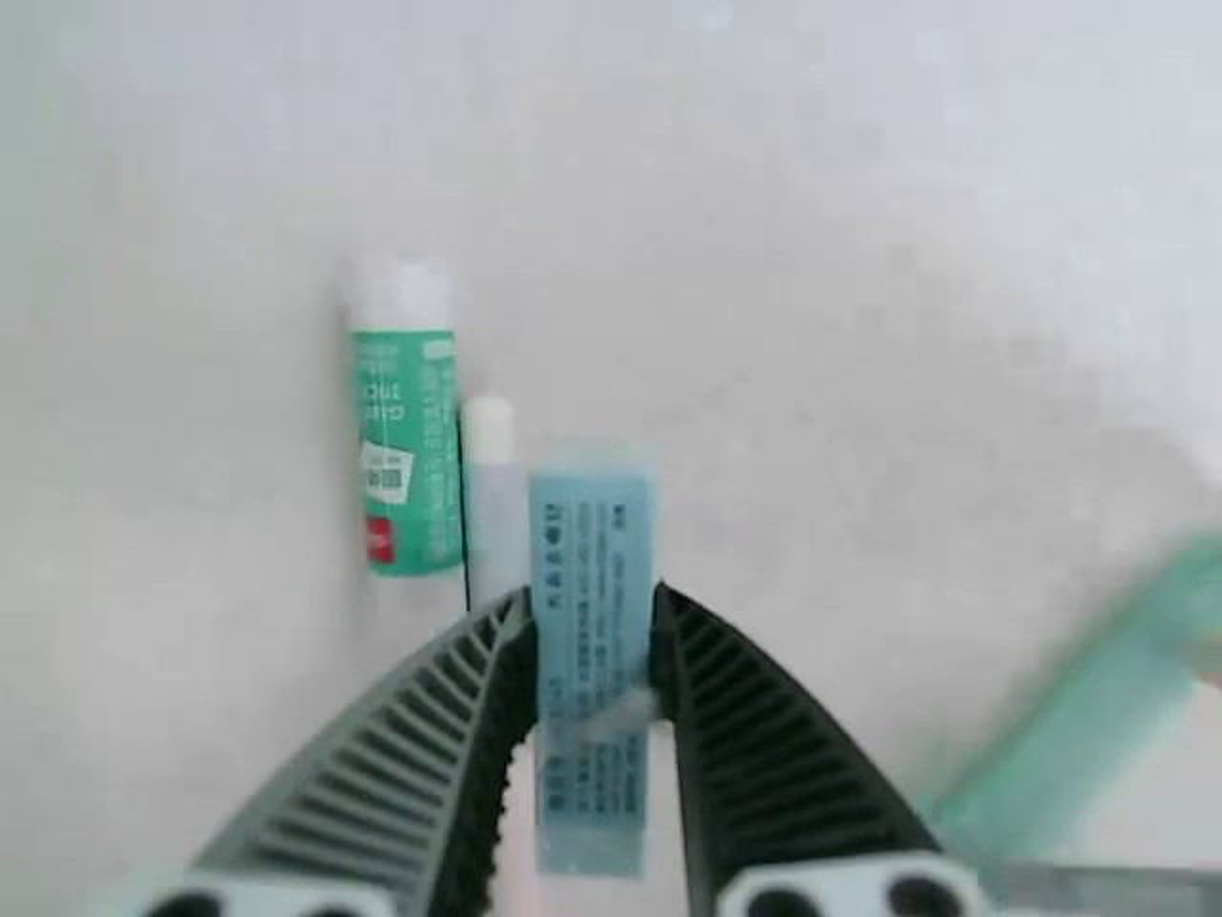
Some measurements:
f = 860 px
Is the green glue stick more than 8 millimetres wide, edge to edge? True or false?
True.
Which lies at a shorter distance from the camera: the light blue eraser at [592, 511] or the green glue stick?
The light blue eraser.
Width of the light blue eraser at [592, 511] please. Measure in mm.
15 millimetres.
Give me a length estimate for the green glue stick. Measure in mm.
62 millimetres.
